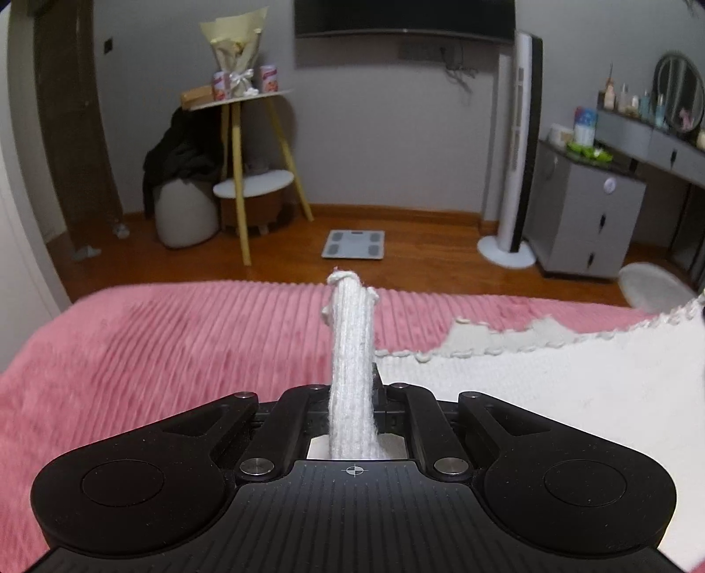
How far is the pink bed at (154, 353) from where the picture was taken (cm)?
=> 30.0 centimeters, roughly.
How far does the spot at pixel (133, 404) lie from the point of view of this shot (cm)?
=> That's 24.8 centimeters.
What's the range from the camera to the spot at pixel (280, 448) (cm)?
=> Roughly 6.8 centimeters.
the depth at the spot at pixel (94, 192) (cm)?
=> About 186.4 centimeters from the camera.
